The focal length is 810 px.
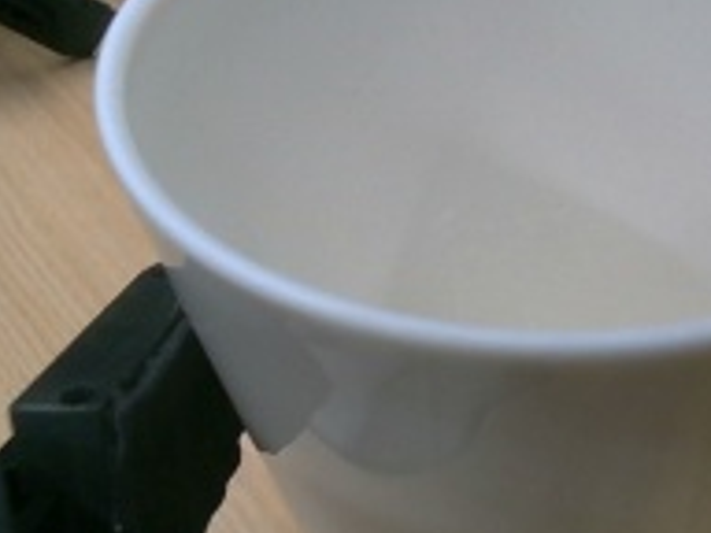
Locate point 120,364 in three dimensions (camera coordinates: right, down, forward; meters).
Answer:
(-0.020, 0.008, 0.073)

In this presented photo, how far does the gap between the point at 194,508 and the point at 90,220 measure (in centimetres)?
17.9

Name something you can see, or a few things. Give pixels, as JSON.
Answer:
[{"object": "cup", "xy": [561, 161]}]

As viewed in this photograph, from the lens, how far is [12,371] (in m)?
0.212

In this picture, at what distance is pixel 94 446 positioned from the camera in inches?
2.64

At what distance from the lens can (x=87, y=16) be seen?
28.9cm

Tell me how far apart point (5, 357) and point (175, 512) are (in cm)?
15.6

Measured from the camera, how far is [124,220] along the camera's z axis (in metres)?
0.243

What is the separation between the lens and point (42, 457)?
68mm

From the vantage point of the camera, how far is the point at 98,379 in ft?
0.233

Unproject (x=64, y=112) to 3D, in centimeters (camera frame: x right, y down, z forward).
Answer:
(-9.7, -5.2, 28.2)

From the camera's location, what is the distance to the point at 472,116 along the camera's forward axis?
0.101 meters

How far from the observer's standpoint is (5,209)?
0.254 m
